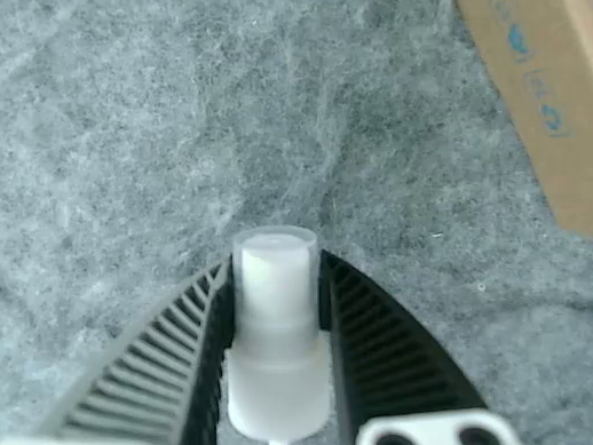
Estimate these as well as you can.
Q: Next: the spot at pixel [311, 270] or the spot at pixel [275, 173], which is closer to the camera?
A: spot at pixel [311, 270]
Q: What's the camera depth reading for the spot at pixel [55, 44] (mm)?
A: 154
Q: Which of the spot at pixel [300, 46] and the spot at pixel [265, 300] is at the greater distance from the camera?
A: spot at pixel [300, 46]
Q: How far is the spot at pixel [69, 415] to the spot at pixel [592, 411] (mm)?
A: 164
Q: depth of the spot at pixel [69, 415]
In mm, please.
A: 84
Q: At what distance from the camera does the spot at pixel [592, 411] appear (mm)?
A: 173
